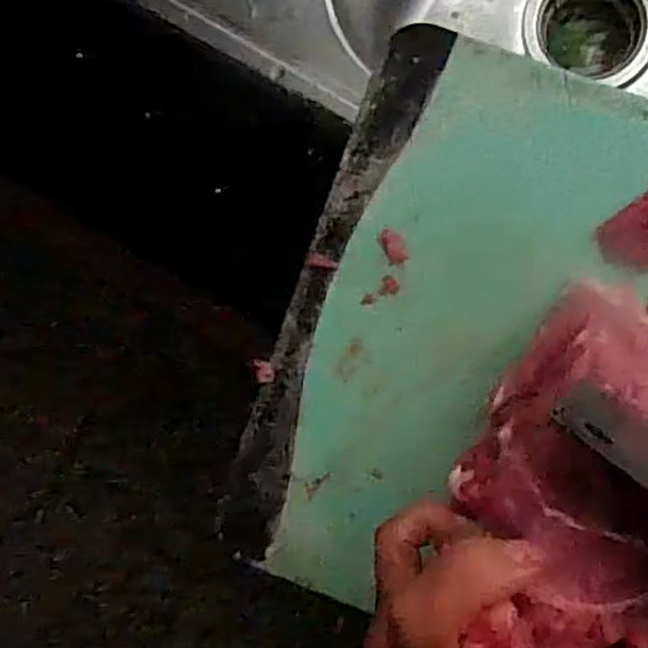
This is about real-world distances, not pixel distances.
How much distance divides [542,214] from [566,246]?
2.1cm

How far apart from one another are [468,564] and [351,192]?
222 millimetres

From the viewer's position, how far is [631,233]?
0.34m

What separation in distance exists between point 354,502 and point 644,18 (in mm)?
443

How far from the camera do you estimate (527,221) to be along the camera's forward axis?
1.217 feet

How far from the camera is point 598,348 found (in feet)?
0.94

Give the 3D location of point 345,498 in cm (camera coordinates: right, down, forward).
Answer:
(1.5, 9.1, 39.1)

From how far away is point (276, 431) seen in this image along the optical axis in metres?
0.40

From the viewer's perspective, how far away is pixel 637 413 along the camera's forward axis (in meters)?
0.27

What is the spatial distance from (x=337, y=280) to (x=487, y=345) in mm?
88

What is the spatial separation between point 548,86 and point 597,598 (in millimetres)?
247

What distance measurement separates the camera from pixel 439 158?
36.9cm

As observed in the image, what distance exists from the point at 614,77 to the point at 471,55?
253mm

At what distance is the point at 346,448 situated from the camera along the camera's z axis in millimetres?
393

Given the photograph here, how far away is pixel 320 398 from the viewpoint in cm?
39.4

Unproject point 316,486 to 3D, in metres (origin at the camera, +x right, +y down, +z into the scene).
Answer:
(0.000, 0.086, 0.395)

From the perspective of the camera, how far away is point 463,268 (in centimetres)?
38.0

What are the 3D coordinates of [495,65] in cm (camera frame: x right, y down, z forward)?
(8.9, -13.3, 35.8)
